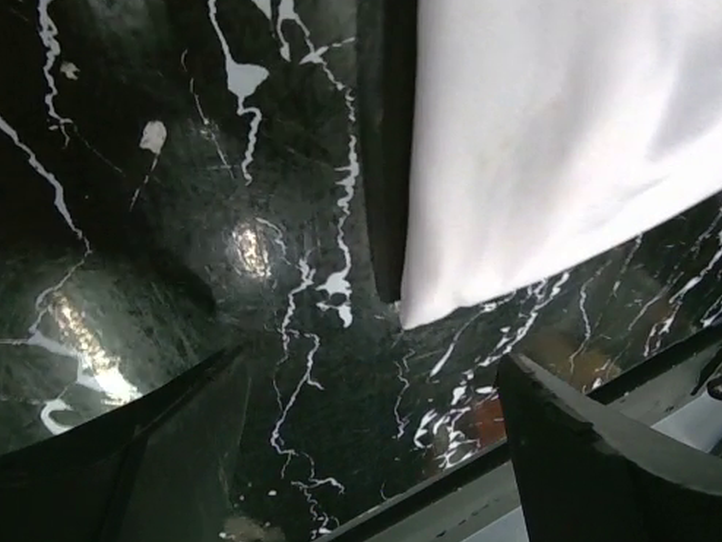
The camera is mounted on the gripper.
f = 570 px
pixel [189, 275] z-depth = 139 millimetres.
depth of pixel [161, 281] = 136 millimetres.
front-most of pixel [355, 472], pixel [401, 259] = Pixel [401, 259].
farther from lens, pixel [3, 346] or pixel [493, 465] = Pixel [493, 465].
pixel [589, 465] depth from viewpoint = 84 millimetres.
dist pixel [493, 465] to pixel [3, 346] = 314 millimetres.
